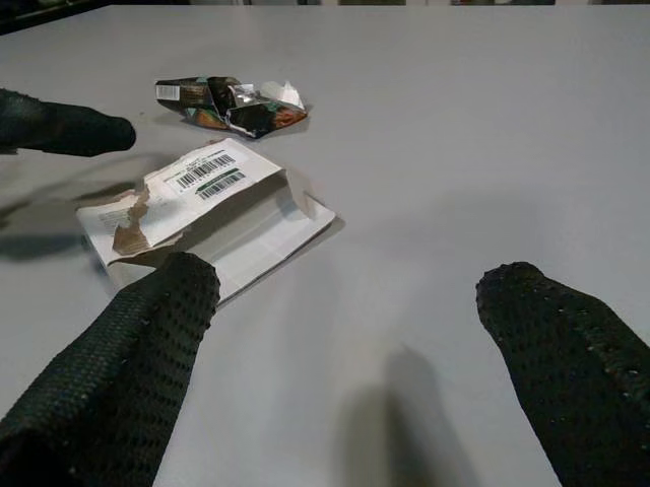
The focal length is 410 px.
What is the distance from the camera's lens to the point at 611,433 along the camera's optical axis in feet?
0.197

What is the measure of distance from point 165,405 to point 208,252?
13.9 cm

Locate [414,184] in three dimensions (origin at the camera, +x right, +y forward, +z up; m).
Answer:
(0.050, 0.232, 0.032)

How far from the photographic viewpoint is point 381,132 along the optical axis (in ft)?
0.934

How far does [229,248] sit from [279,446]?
10.5 centimetres

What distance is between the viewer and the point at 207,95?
0.323 metres

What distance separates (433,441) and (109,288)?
168 millimetres

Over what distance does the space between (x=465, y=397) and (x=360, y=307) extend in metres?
0.053

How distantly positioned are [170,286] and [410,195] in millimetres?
167

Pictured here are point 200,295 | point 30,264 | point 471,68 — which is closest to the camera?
point 200,295

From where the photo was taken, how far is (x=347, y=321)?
0.546 ft

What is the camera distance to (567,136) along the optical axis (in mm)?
244

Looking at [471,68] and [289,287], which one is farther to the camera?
[471,68]

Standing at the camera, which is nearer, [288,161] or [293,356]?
[293,356]

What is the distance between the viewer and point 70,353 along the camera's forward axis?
63 millimetres

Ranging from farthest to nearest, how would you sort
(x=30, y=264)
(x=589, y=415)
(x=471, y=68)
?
1. (x=471, y=68)
2. (x=30, y=264)
3. (x=589, y=415)

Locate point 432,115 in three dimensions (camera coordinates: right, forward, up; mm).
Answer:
(75, 293, 89)

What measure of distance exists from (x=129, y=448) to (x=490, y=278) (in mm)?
80

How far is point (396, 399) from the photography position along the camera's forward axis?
0.138 m

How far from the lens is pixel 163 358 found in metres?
0.073

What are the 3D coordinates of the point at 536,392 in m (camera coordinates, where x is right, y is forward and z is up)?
(0.040, 0.079, -0.029)

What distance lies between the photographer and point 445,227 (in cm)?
19.9
